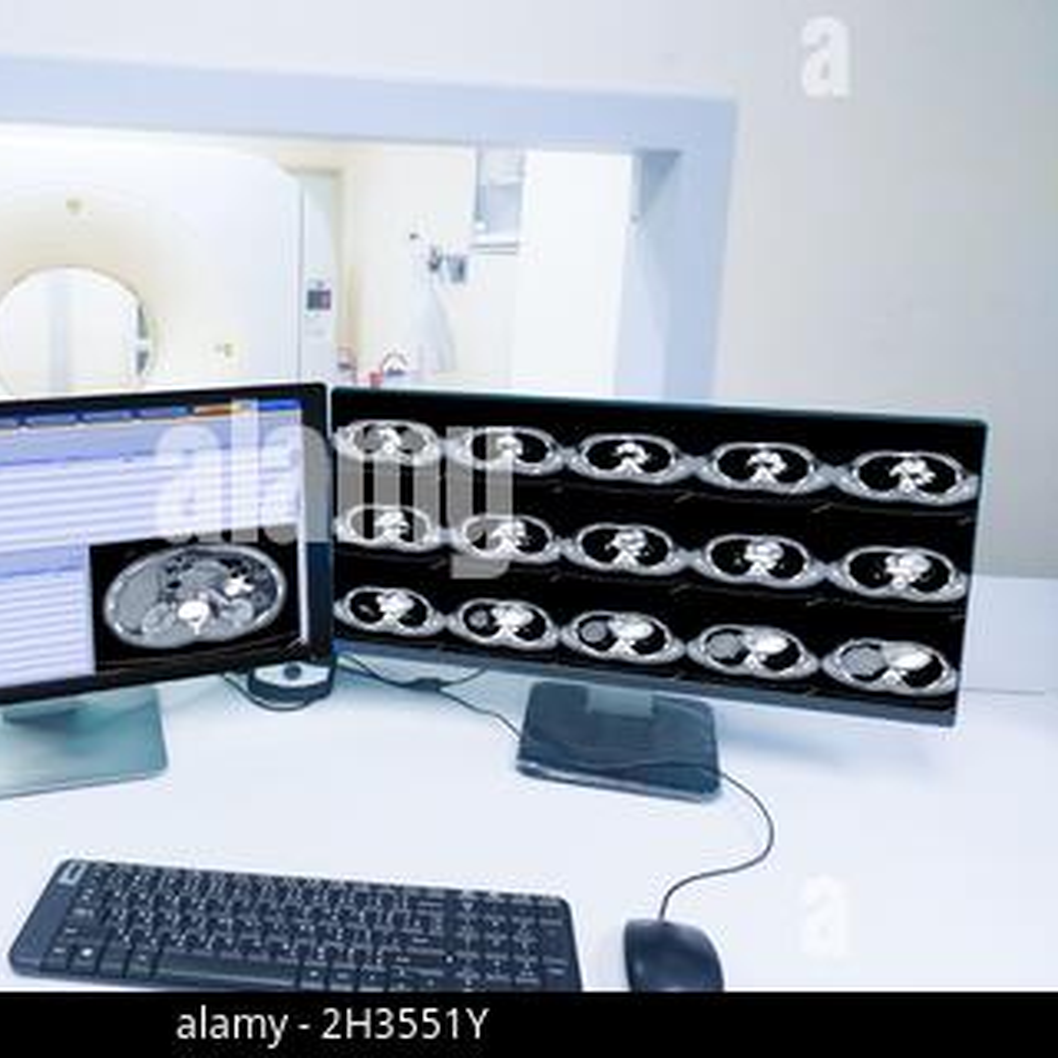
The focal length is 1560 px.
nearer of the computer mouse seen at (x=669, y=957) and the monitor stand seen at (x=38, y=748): The computer mouse
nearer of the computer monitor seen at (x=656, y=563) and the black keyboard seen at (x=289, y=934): The black keyboard
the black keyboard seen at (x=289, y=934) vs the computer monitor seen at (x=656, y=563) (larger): The computer monitor
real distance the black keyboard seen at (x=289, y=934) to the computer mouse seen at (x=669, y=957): 0.26 m
